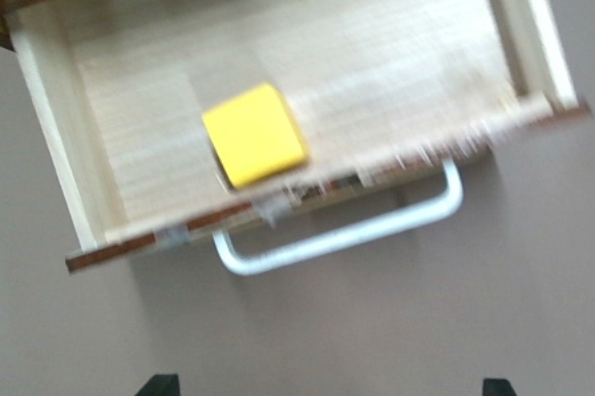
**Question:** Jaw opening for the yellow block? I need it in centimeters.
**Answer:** Around 5.3 centimetres

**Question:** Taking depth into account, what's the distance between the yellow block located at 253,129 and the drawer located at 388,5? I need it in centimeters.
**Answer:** Around 13.5 centimetres

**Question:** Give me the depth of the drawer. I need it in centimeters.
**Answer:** Around 36.5 centimetres

